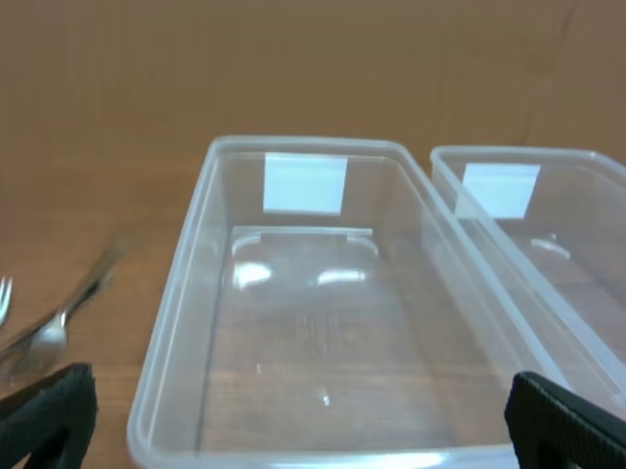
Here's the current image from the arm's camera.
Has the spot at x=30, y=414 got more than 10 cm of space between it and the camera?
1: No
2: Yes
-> 1: No
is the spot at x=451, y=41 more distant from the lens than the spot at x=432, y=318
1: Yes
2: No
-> 1: Yes
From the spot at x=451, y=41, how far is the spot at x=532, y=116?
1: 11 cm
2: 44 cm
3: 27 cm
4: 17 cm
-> 4: 17 cm
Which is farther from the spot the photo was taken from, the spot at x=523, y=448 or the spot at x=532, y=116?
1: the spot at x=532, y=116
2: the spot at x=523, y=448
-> 1: the spot at x=532, y=116
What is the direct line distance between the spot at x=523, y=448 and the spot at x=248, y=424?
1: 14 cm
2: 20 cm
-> 2: 20 cm
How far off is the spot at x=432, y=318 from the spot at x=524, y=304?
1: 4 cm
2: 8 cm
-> 2: 8 cm
